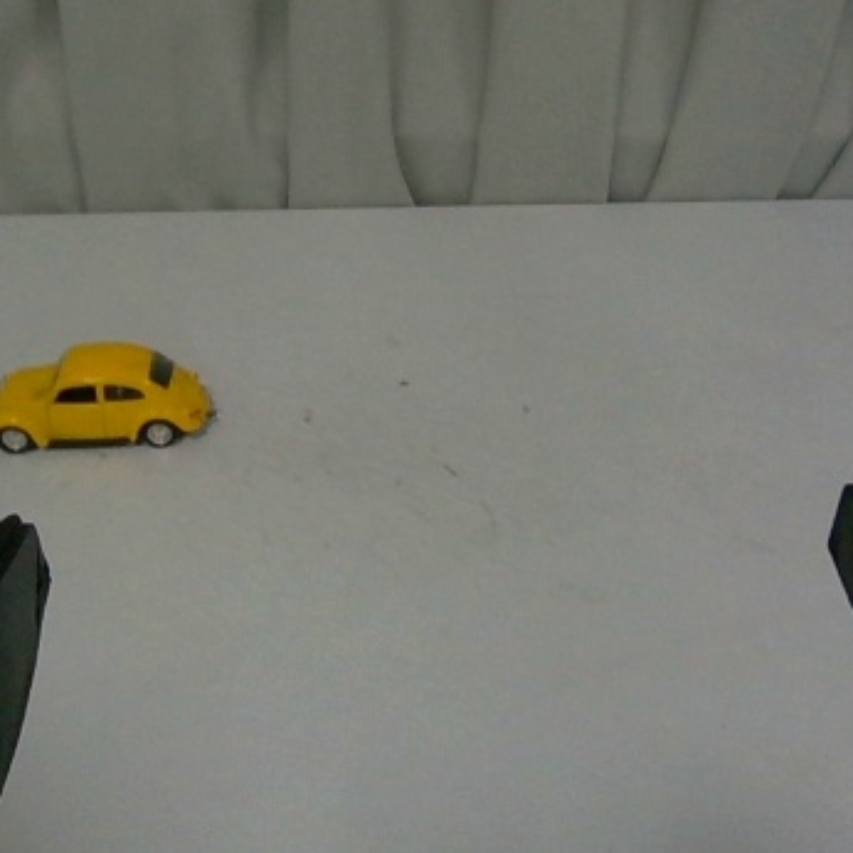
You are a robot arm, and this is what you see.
Centering the tool tip on the car calls for a sideways translation of 109 mm left.
The axial distance from the jaws to the car is 314 mm.
